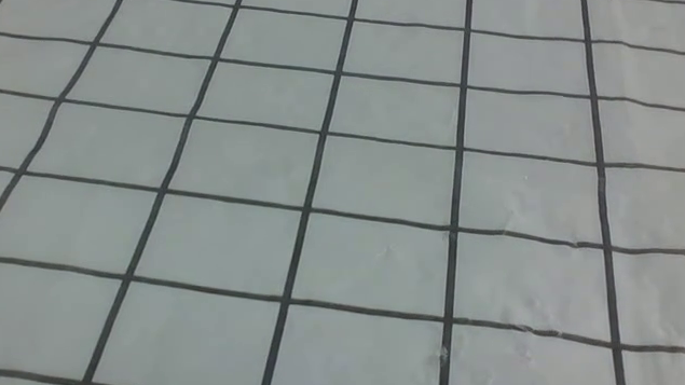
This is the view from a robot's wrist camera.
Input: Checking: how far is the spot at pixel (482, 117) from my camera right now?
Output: That's 37.0 centimeters.
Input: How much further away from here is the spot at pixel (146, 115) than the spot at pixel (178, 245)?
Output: I'd say 5.1 centimeters.
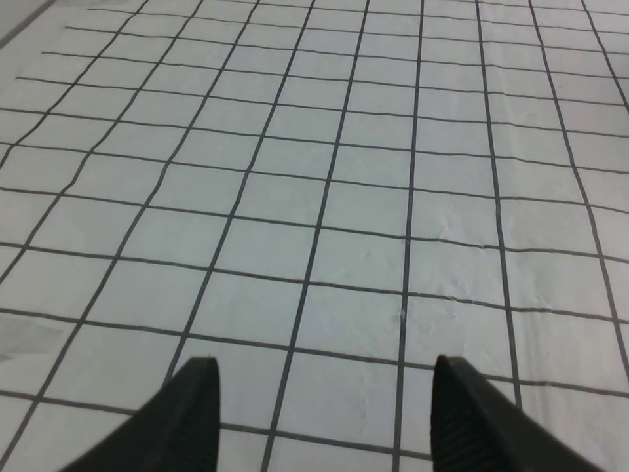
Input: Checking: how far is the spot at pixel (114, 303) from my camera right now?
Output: That's 28.1 centimeters.
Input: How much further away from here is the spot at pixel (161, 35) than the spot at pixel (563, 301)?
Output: I'd say 20.5 centimeters.
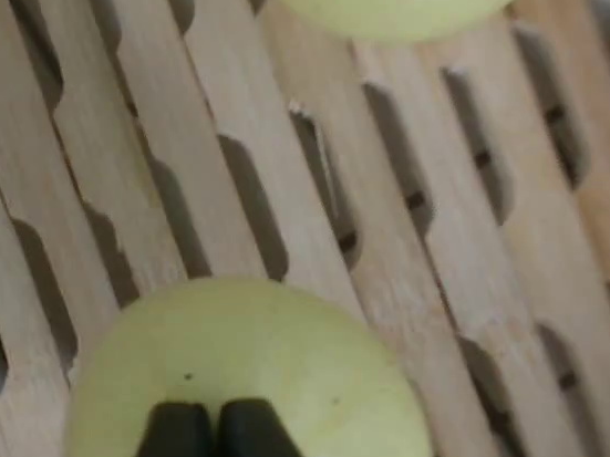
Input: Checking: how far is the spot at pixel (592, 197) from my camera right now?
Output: That's 20.2 centimeters.
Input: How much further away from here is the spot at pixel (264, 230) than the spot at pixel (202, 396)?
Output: I'd say 7.8 centimeters.
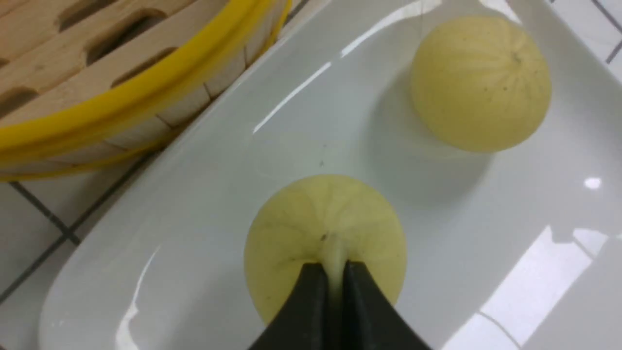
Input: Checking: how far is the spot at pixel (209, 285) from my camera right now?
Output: That's 17.5 centimeters.
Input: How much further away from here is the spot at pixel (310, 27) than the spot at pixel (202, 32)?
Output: I'd say 4.6 centimeters.
